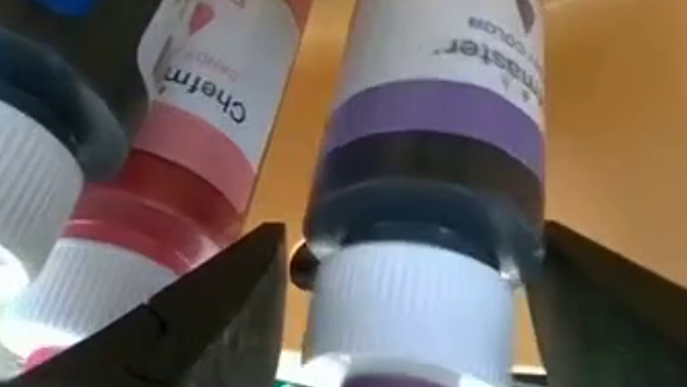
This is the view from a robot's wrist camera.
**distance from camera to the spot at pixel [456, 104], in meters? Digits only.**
0.094

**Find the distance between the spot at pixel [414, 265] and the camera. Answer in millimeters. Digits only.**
86

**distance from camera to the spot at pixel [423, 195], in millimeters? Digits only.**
88

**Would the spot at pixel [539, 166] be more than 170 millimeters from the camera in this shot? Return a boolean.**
False

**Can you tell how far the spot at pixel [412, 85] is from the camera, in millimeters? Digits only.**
96

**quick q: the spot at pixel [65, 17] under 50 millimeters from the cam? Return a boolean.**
False

